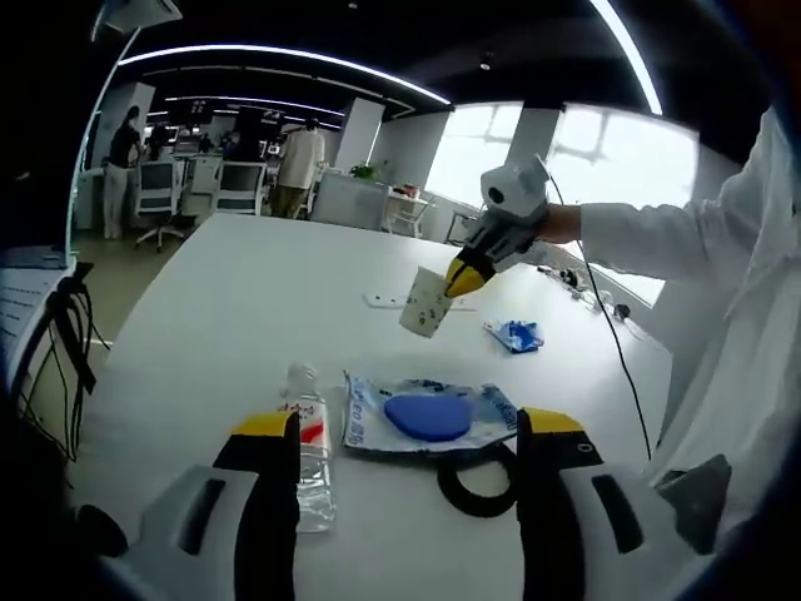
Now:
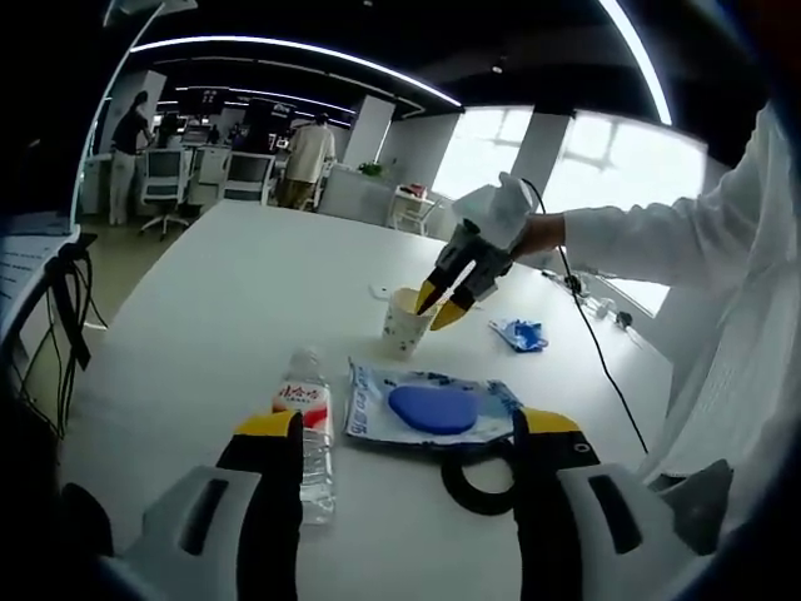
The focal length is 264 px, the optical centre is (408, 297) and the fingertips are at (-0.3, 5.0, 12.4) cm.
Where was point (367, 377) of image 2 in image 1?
[363, 389]
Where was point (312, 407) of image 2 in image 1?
[309, 423]
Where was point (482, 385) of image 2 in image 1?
[476, 390]
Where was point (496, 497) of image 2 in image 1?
[492, 500]
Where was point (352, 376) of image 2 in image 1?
[348, 388]
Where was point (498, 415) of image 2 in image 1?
[492, 419]
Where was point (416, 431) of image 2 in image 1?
[411, 439]
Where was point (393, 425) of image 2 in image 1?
[389, 434]
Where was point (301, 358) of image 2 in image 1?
[297, 374]
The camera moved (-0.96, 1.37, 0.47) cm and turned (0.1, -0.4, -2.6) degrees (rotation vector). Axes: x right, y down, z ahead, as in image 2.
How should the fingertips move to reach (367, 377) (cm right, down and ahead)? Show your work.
Same point in image 1: (363, 389)
Lens distortion: too large to triangulate
Estimated depth: about 29.0 cm
Right of the camera: about -4.6 cm
Down from the camera: about 9.2 cm
From the fingertips = (right, down, depth) - fingertips = (-4.6, 9.2, 29.0) - (-0.3, 5.0, 12.4) = (-4.3, 4.2, 16.6) cm
Between the fingers? no
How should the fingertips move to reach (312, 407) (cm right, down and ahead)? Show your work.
Same point in image 1: (309, 423)
Lens distortion: too large to triangulate
Estimated depth: about 18.4 cm
Right of the camera: about -7.5 cm
Down from the camera: about 8.6 cm
From the fingertips = (right, down, depth) - fingertips = (-7.5, 8.6, 18.4) - (-0.3, 5.0, 12.4) = (-7.2, 3.6, 6.0) cm
Between the fingers? no
